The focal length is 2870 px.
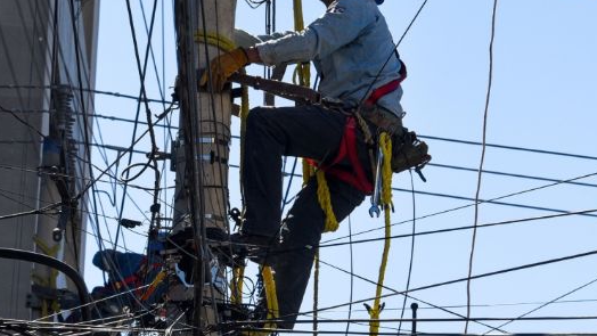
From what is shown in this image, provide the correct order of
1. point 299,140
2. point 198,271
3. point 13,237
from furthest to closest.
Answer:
1. point 13,237
2. point 299,140
3. point 198,271

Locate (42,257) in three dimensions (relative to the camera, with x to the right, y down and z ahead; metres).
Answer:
(-1.17, 0.41, 13.13)

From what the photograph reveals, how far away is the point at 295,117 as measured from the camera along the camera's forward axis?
1456cm

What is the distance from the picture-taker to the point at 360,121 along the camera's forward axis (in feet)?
48.9

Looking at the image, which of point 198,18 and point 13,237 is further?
point 13,237

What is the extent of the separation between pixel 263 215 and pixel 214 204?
0.92ft

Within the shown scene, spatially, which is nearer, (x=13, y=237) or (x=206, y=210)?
(x=206, y=210)

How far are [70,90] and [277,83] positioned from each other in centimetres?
867

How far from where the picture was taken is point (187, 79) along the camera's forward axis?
10650 millimetres

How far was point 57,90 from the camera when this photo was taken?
23352 millimetres

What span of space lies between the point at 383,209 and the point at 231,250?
1.21m

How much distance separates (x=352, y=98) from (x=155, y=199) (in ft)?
4.84

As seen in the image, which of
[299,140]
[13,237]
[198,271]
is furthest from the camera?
[13,237]

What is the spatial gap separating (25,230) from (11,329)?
461 inches

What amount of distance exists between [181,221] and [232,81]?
103cm

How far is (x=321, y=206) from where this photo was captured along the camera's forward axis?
15.0 m

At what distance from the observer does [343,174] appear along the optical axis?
1511 centimetres

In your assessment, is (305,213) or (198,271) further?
(305,213)

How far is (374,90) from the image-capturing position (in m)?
15.2

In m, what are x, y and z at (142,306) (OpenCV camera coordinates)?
(-0.75, 0.67, 13.86)

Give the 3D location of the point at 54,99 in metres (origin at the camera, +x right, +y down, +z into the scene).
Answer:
(-2.06, -0.58, 24.24)

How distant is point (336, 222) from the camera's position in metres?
14.9

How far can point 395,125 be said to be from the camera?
1515 cm
